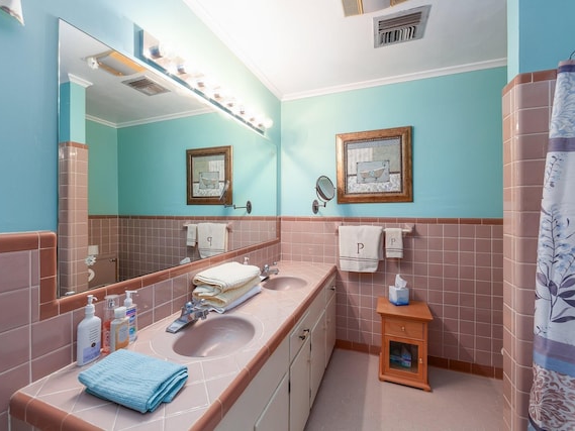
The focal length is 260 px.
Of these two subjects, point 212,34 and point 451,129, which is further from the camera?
point 451,129

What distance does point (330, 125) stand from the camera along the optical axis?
91.8 inches

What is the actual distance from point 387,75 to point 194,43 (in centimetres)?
154

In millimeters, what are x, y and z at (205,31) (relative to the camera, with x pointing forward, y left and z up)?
(1463, 477, 1065)

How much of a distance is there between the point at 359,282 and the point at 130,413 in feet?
6.46

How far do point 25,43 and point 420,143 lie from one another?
7.55 feet

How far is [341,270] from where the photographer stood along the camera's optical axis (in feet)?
7.53

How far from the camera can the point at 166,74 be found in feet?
3.97

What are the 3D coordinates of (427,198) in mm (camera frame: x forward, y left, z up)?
(2106, -1118, 139)

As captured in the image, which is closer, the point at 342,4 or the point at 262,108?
the point at 342,4

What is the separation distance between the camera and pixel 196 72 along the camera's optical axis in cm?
133

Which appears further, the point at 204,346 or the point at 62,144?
the point at 204,346

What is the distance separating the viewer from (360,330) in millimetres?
2299

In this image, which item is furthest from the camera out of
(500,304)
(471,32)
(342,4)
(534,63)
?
(500,304)

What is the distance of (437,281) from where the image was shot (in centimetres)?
211

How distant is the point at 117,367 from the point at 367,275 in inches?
77.1

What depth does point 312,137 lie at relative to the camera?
2393 mm

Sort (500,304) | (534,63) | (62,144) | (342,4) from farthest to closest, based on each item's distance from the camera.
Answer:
(500,304)
(342,4)
(534,63)
(62,144)

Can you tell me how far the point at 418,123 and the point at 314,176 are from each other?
0.93 m

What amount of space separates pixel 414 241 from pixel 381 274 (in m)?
0.38

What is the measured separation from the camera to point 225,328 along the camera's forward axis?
1.20 meters

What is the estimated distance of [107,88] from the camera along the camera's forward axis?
964 mm

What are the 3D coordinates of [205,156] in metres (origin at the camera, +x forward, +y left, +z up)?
(1.56, 0.51, 0.36)
